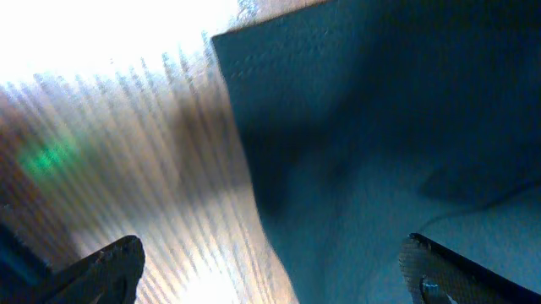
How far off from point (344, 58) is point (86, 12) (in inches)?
3.07

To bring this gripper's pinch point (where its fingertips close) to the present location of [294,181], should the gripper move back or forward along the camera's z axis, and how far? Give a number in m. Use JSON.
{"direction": "forward", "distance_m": 0.019}

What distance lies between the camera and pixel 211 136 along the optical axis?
0.334 ft

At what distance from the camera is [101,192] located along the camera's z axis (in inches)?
4.59

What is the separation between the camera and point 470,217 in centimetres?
12.9

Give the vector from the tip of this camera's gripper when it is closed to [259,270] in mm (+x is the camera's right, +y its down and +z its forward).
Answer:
(-6, 31, 54)

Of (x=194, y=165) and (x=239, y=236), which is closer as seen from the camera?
(x=194, y=165)

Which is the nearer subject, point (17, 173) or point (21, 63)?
point (21, 63)

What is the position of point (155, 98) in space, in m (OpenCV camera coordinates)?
(-0.040, -0.019, 0.094)

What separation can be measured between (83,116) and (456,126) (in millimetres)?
136

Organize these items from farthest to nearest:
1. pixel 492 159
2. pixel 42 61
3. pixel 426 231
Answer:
pixel 426 231
pixel 492 159
pixel 42 61

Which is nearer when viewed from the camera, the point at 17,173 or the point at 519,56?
the point at 519,56

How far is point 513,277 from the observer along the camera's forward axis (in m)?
0.16

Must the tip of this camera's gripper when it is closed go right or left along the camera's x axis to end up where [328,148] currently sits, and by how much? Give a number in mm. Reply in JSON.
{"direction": "right", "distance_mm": 22}

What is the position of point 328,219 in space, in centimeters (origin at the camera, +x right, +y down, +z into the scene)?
(2.6, 3.1, 12.7)

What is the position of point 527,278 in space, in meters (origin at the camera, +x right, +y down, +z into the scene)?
(0.148, 0.073, 0.157)

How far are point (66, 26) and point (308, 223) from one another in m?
0.12

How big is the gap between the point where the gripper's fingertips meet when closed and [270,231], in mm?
36

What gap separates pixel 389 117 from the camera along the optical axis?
0.10 meters

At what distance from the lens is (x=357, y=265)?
147 millimetres

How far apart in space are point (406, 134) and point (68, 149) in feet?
0.42

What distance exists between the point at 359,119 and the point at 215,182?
0.06 meters

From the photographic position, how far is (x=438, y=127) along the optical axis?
10.1 cm

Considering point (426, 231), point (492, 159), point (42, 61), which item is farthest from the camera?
point (426, 231)

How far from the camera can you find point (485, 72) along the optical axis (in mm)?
90

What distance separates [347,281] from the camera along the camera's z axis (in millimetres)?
154
